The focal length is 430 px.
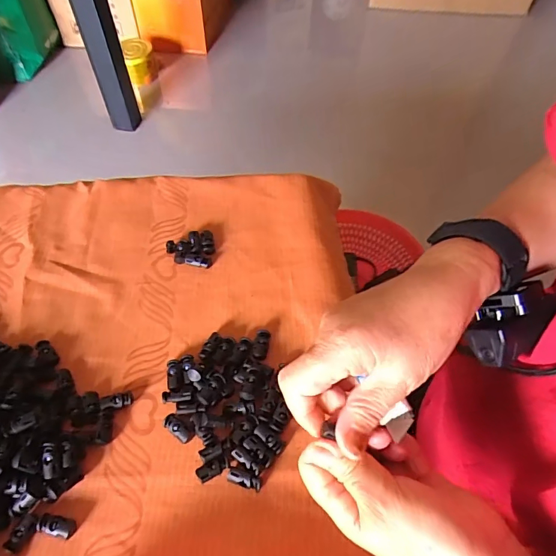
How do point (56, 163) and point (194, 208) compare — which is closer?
point (194, 208)

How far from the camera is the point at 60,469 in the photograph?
0.31m

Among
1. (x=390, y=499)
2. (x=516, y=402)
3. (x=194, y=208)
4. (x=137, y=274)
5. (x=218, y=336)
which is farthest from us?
(x=194, y=208)

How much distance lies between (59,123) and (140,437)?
153.5 centimetres

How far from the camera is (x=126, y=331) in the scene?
408 millimetres

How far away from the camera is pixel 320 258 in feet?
1.51

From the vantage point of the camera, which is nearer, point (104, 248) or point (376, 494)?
point (376, 494)

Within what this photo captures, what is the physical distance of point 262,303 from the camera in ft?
1.40

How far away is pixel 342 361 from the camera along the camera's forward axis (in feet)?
0.82

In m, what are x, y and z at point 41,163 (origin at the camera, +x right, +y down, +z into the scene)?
(-0.882, -0.419, 1.576)

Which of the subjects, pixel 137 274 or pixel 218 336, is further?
pixel 137 274

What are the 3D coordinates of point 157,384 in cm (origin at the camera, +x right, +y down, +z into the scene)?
(-11.0, 9.7, 37.4)

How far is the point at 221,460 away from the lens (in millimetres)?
326

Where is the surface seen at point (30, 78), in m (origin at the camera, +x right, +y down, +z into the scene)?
(-0.906, -0.720, 1.566)

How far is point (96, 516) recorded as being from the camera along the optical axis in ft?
1.01

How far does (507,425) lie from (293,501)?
17.3cm

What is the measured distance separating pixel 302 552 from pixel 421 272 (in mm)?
210

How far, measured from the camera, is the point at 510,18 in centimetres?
201.6

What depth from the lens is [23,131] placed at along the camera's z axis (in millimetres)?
1490

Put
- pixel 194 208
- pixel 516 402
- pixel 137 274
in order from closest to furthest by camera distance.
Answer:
pixel 516 402 → pixel 137 274 → pixel 194 208

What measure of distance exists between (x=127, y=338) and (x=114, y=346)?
0.01 meters

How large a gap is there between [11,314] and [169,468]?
234mm

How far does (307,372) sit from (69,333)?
266 millimetres
